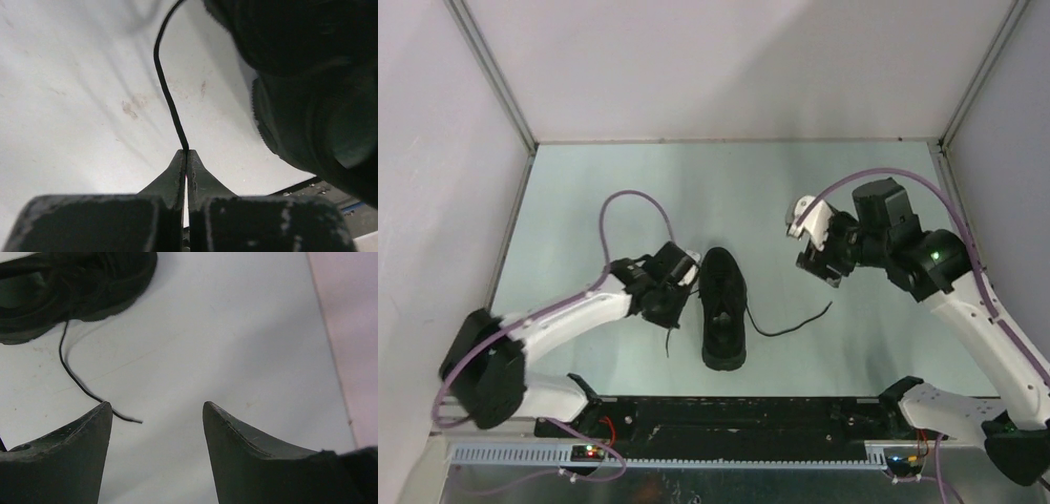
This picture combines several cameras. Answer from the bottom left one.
From the fingertips, the distance to the shoe located at (x=59, y=283) comes to 213 mm.
